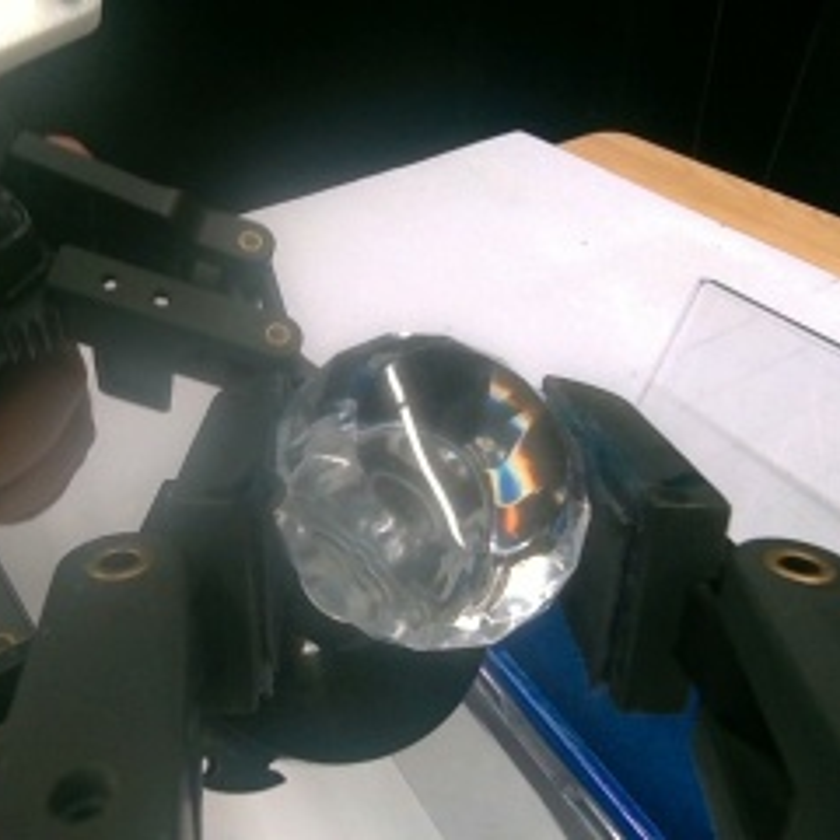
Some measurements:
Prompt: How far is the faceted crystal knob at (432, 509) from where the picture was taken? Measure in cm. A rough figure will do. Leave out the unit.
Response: 9

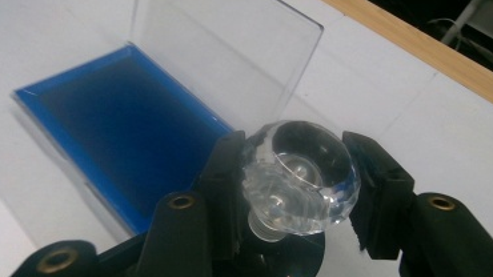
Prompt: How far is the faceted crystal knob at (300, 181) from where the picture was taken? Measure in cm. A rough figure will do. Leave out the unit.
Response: 8

